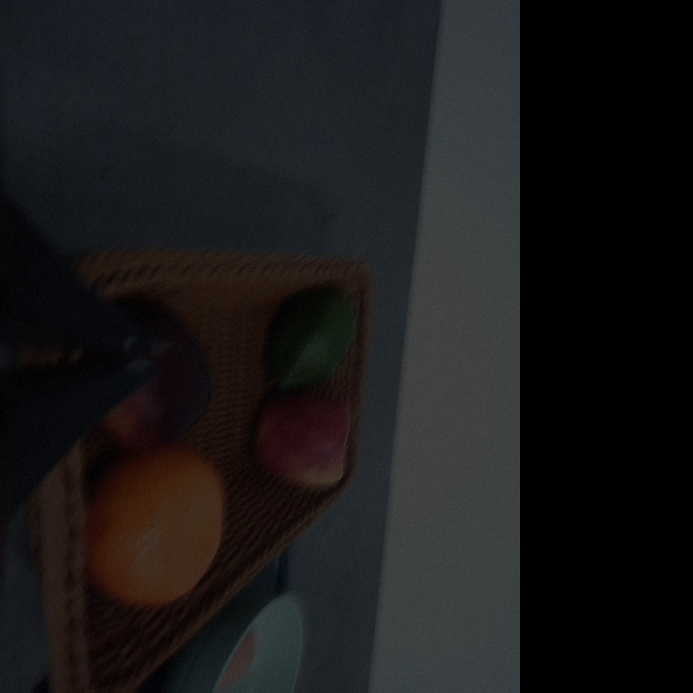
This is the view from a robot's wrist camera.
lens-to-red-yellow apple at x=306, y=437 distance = 13.4in
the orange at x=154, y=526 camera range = 8.5in
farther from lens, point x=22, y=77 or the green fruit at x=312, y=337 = The green fruit at x=312, y=337
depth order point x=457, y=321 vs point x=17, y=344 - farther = Point x=457, y=321
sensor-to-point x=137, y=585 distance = 8.5in
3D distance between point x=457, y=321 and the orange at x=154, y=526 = 22.5in
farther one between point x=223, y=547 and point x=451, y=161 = Point x=451, y=161
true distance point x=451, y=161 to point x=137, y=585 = 25.1in
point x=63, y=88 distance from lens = 8.7in
